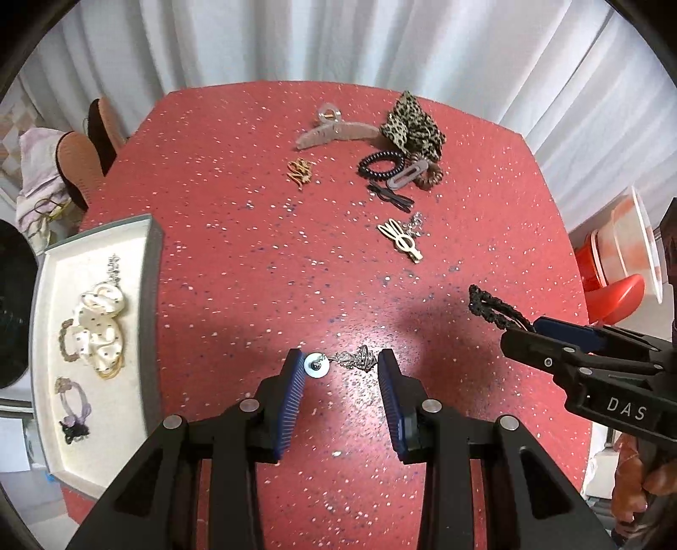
Q1. Estimate how far the leopard scrunchie at (415, 123) lies from the red speckled table at (262, 253) in the physical scene. (in millimeters)
A1. 256 mm

Q2. Which would the camera see as farther away: the point at (272, 497) or the point at (482, 119)?
A2. The point at (482, 119)

Q3. Is the gold brooch at (300, 171) farther from the camera than the grey tray at (149, 270), or is it the other way around?
A3. The gold brooch

Q4. Compare the point at (317, 392) with the red speckled table at (262, 253): which one is closer to the camera?
A4. The point at (317, 392)

Q5. Could you check which is nearer to the camera, the point at (435, 189) or the point at (232, 397)?
A5. The point at (232, 397)

Q6. Give me the range from the camera to the cream rabbit clip at (402, 240). (in millimeters)
A6. 259 mm

Q7. Which is closest to the camera between the leopard scrunchie at (415, 123) and the point at (501, 185)?
A7. The leopard scrunchie at (415, 123)

Q8. Depth reading at the point at (323, 319) (millimeters)?
A8. 227 mm

